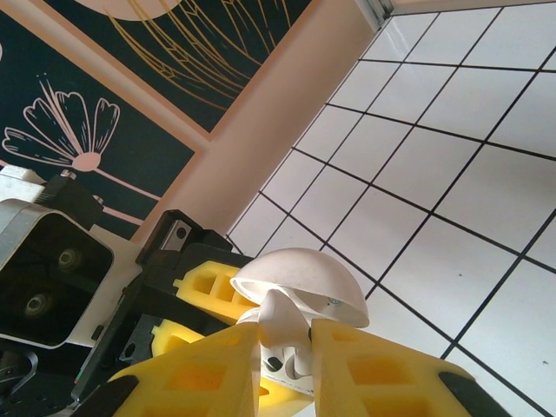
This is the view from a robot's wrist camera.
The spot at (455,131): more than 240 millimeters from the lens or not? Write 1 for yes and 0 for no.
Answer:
1
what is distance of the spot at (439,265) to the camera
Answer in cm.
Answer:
That's 35.4 centimeters.
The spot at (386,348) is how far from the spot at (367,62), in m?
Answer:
Approximately 0.623 meters.
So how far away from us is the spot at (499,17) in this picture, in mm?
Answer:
Roughly 455 millimeters from the viewpoint.
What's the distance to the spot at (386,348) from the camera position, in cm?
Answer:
The spot at (386,348) sits about 7.1 centimeters away.
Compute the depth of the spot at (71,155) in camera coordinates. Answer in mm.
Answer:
The spot at (71,155) sits about 530 millimeters away.
